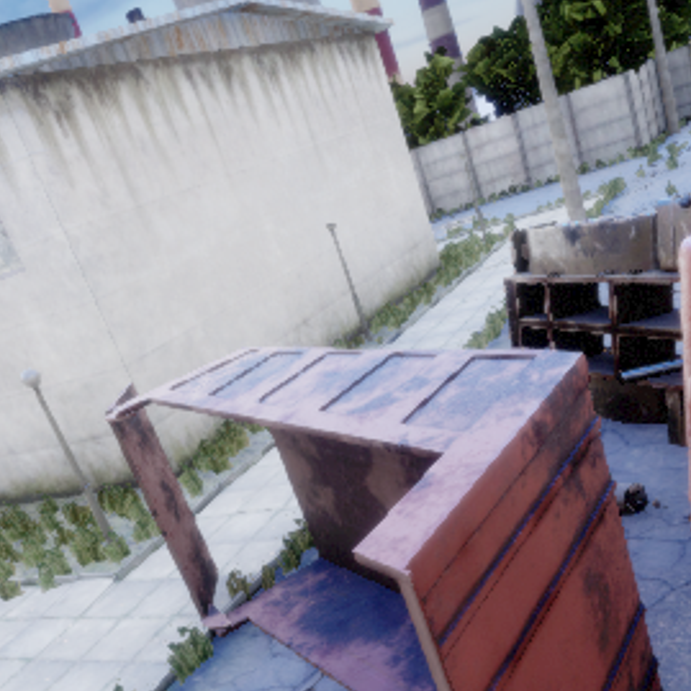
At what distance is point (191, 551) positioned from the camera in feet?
34.8

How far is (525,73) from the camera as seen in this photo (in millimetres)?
46935

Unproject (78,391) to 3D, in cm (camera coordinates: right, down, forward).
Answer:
(-558, 104, 1714)

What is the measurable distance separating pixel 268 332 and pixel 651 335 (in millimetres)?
11517

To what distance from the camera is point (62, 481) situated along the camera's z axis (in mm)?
18413

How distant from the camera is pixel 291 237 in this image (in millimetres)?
22412

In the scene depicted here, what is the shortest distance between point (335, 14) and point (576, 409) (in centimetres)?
2239

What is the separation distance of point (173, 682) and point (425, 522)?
6.61 metres

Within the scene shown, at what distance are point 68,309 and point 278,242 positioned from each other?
684 cm

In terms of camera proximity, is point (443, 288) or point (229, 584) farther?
point (443, 288)

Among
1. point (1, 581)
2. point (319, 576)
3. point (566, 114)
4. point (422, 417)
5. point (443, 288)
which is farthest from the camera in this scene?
point (566, 114)

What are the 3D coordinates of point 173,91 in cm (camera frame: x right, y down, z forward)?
(-384, -544, 1946)

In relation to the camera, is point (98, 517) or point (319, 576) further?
point (98, 517)

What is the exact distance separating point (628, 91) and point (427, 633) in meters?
42.4

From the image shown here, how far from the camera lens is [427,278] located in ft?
96.2

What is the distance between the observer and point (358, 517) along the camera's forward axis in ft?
30.6

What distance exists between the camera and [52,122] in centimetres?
1619

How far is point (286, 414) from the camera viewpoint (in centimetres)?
660

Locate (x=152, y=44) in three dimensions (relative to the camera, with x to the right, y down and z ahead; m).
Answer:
(-4.20, -6.31, 19.19)

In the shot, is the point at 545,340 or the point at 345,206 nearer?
the point at 545,340

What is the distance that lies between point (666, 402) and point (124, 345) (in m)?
10.2

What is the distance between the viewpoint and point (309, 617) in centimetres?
937

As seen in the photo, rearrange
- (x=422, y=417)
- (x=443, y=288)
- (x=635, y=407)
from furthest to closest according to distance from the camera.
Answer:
(x=443, y=288), (x=635, y=407), (x=422, y=417)
